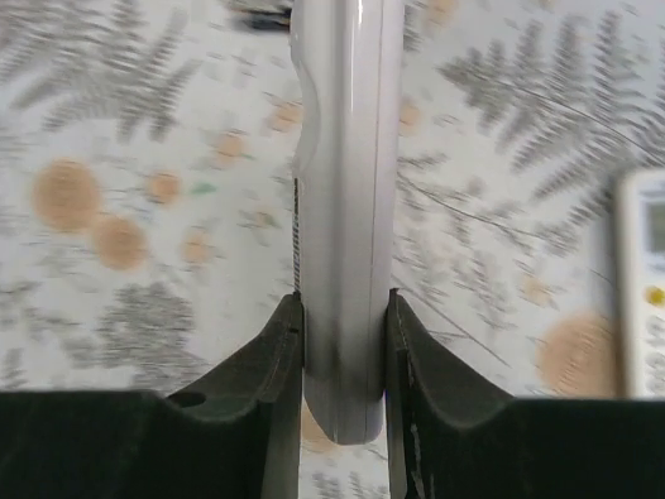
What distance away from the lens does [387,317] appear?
12.6cm

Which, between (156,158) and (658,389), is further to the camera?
(156,158)

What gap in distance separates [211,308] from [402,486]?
0.194m

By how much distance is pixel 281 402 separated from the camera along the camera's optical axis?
0.082 m

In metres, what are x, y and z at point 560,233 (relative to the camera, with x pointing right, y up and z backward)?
(0.115, 0.008, -0.244)

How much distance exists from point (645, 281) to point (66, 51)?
0.320 metres

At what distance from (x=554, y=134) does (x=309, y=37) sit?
0.572ft

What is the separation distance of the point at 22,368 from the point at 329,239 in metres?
0.253

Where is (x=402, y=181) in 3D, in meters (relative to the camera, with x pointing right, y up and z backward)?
(0.036, 0.035, -0.254)

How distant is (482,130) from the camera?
0.812 feet

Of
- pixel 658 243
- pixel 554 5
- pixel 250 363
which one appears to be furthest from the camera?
pixel 554 5

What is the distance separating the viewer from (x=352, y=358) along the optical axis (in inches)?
5.04

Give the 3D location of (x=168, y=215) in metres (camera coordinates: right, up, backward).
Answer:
(-0.088, 0.019, -0.272)

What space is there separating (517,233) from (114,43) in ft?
0.782

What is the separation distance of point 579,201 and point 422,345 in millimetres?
181

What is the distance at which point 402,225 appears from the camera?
0.837 ft

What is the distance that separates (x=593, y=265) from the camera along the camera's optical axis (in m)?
0.242

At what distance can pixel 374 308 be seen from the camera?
0.408ft

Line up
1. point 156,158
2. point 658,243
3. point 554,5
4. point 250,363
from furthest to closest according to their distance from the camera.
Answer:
point 156,158 > point 554,5 > point 658,243 > point 250,363

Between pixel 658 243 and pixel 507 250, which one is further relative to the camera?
pixel 507 250

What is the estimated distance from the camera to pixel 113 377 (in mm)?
280

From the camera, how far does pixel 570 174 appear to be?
242 millimetres
